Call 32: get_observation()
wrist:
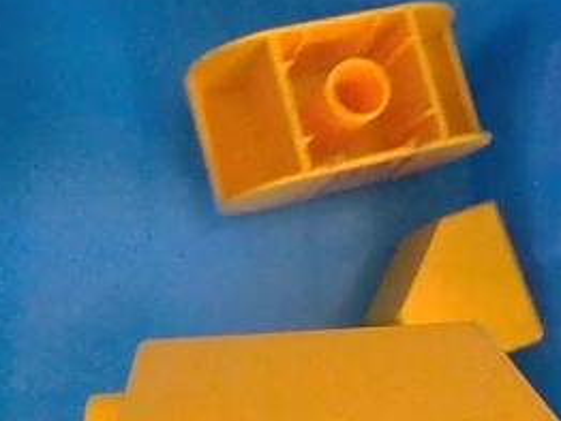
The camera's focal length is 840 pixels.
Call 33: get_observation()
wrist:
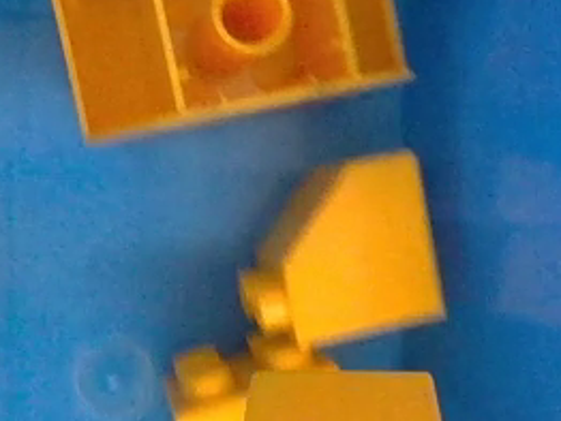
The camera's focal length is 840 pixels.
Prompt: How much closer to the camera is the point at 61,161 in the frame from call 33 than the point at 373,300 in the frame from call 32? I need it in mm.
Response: 31 mm.

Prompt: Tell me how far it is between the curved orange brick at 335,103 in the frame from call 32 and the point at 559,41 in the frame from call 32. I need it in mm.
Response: 49 mm.

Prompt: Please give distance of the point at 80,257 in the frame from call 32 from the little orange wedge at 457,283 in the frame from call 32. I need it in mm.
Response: 86 mm.

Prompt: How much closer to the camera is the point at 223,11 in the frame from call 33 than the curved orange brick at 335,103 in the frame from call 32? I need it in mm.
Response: 29 mm.

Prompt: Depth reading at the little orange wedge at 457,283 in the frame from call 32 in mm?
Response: 179 mm.

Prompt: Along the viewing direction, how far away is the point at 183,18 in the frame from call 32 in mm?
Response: 209 mm.

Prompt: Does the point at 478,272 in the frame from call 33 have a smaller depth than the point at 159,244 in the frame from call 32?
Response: Yes.

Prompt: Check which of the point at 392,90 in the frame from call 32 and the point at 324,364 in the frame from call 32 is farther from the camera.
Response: The point at 392,90 in the frame from call 32.

